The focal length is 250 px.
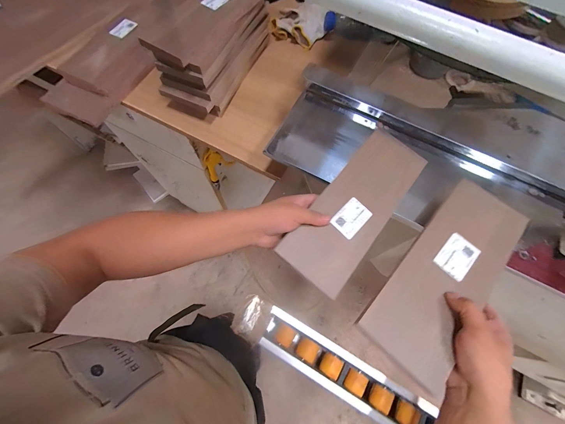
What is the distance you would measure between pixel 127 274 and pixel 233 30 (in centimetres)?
53.1

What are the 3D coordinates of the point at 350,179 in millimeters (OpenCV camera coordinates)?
(112, -53, 406)

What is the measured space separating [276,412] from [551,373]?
1053 mm

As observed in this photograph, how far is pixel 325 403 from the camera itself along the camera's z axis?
1.13 meters

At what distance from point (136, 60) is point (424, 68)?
6.415 ft

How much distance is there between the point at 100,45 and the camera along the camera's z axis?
60.4 centimetres

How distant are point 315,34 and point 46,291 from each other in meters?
0.78

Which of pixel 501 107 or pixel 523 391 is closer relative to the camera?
pixel 501 107

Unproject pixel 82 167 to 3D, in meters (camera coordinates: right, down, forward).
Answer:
(-1.145, -0.253, 1.427)

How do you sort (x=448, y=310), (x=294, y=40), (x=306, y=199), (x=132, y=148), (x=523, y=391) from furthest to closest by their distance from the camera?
(x=523, y=391), (x=132, y=148), (x=294, y=40), (x=306, y=199), (x=448, y=310)

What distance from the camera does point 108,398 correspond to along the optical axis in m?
0.19

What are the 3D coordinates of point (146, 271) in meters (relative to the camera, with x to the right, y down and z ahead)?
(-0.185, 0.081, 0.338)

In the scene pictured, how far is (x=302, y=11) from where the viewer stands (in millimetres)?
713

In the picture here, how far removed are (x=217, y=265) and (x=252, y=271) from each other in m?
0.19

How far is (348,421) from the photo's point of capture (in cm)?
110.0

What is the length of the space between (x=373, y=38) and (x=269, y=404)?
1423 millimetres

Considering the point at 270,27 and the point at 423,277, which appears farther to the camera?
the point at 270,27

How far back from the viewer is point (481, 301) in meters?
0.31

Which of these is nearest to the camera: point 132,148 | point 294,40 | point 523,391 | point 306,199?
point 306,199

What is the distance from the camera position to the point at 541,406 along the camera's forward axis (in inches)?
43.15

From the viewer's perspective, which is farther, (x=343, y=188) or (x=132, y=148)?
(x=132, y=148)

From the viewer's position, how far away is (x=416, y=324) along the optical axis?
0.980 feet

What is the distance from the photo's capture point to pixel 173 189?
1.05 m
